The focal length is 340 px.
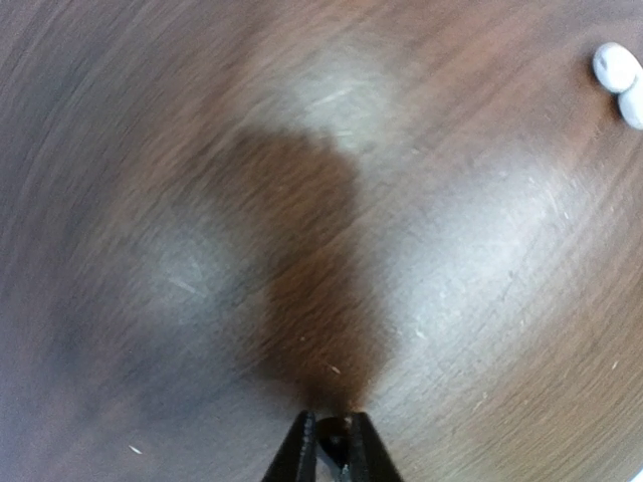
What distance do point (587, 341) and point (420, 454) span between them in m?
0.075

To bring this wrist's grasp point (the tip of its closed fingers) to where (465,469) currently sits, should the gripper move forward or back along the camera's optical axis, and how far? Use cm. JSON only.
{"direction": "forward", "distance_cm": 1.8}

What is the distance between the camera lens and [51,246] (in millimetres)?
80

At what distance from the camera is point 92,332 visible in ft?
0.288

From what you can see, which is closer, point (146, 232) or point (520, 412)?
point (146, 232)

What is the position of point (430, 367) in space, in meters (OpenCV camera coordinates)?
(0.030, 0.035, 0.096)

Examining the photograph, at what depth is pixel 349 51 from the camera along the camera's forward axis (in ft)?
0.237

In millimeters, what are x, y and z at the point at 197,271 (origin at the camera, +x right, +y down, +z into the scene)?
(-35, 5, 85)

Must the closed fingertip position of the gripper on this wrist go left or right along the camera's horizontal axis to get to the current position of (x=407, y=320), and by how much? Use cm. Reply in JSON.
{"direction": "right", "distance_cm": 2.0}

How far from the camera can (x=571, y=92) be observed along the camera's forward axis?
76mm

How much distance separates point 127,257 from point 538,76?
12.6 centimetres

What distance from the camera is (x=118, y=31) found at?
0.066m

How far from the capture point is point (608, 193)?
0.277 feet

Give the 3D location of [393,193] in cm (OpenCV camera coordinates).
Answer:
(1.6, -1.4, 8.2)

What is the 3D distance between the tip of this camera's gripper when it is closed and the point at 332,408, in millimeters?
6

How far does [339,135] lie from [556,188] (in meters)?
0.065

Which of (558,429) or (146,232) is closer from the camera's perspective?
(146,232)

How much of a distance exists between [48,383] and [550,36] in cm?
20.9

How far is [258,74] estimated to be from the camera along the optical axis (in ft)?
0.239

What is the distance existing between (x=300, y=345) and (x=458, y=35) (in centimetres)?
9.5

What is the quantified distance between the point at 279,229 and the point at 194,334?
0.040 m

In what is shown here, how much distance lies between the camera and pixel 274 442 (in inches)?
3.97

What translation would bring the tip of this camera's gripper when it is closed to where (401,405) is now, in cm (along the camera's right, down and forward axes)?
(2.2, -0.4, 0.6)

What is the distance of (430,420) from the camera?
10.2 cm

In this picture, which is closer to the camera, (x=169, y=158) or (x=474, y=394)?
(x=169, y=158)
